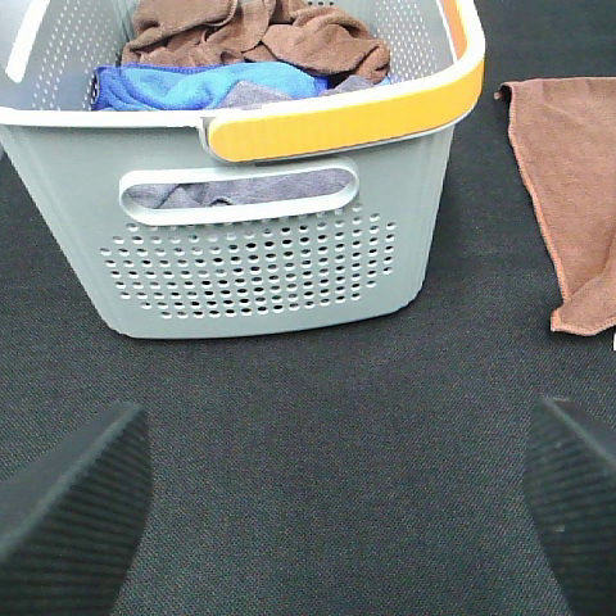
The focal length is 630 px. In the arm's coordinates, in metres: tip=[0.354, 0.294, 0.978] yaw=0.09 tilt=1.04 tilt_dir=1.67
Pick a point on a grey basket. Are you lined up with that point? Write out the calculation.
Grey basket: at (249, 270)
Where the gripper would land if it went straight down: below the image
Offset right in the image ≈ -0.050 m
Offset up in the image ≈ 0.187 m
Image right, in the arm's axes = (cos(yaw), sin(yaw)) = (cos(0.09), sin(0.09)) = (0.996, 0.090)
Image up, in the arm's axes = (-sin(yaw), cos(yaw)) = (-0.090, 0.996)
Move = offset right × image right + offset up × image up = -0.050 × (0.996, 0.090) + 0.187 × (-0.090, 0.996) = (-0.067, 0.182) m
New position = tip + move = (0.354, 0.294) + (-0.067, 0.182) = (0.287, 0.476) m
Distance to move = √((-0.067)² + 0.182²) = 0.194 m
Lined up (within 0.02 m)? 0.194 ≥ 0.02, so no
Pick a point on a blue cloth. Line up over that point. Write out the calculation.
Blue cloth: at (185, 87)
Where the gripper would land if it went straight down: below the image
Offset right in the image ≈ -0.115 m
Offset up in the image ≈ 0.371 m
Image right, in the arm's axes = (cos(yaw), sin(yaw)) = (cos(0.09), sin(0.09)) = (0.996, 0.090)
Image up, in the arm's axes = (-sin(yaw), cos(yaw)) = (-0.090, 0.996)
Move = offset right × image right + offset up × image up = -0.115 × (0.996, 0.090) + 0.371 × (-0.090, 0.996) = (-0.148, 0.359) m
New position = tip + move = (0.354, 0.294) + (-0.148, 0.359) = (0.206, 0.653) m
Distance to move = √((-0.148)² + 0.359²) = 0.388 m
Already lined up (within 0.02 m)? 0.388 ≥ 0.02, so no
